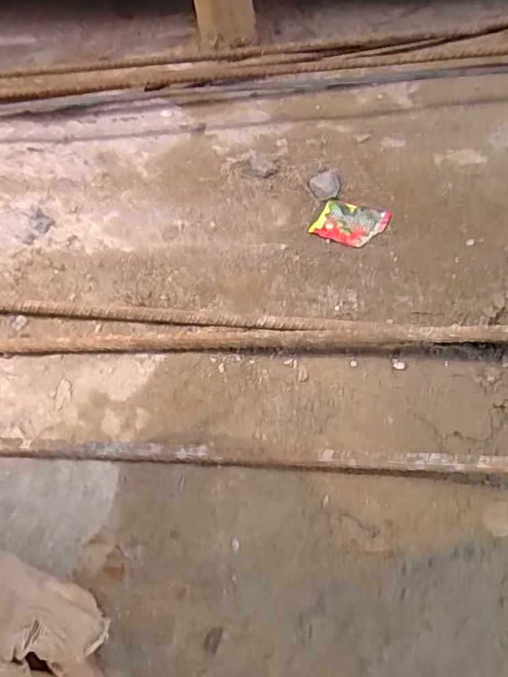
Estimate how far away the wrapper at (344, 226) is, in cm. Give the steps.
Edge pixels: (317, 216), (384, 230)
True size: about 6.7 cm
Size in pixels = sqrt((384 - 317)^2 + (230 - 216)^2) = 68 px
Focal length: about 530 px
Depth = focal length * true size / size in pixels = 530 * 6.7 / 68 = 52.2 cm
